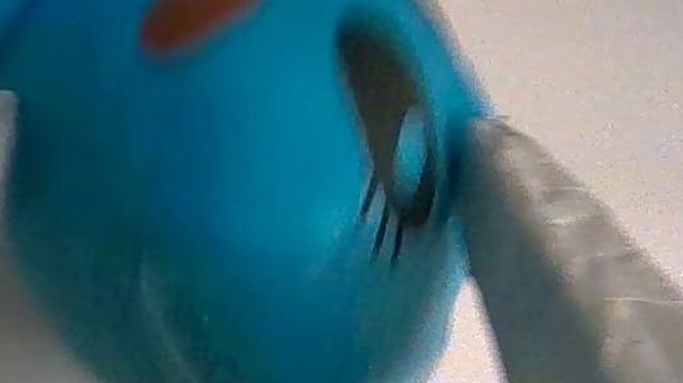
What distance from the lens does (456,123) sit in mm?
143

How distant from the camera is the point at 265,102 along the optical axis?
11.7cm

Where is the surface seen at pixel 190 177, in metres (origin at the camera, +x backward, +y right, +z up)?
(-0.117, -0.021, 0.002)

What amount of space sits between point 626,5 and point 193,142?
12.54 inches

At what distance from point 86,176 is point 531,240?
0.065 m

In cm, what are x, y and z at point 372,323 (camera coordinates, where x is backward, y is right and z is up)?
(-12.5, 0.3, -1.9)

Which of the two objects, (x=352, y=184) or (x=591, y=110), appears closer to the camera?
(x=352, y=184)

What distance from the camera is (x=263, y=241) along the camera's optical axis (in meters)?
0.116

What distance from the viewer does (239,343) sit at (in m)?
0.120

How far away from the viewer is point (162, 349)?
0.411 ft

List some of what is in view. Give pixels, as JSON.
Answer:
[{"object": "blue plush toy", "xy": [159, 112]}]

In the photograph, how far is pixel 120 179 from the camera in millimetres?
123

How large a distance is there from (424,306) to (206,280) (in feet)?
0.118

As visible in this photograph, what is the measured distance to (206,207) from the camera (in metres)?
0.116

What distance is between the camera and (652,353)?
0.099 metres

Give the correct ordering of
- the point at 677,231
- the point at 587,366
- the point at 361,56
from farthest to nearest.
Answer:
the point at 677,231
the point at 361,56
the point at 587,366

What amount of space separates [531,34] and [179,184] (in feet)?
0.835
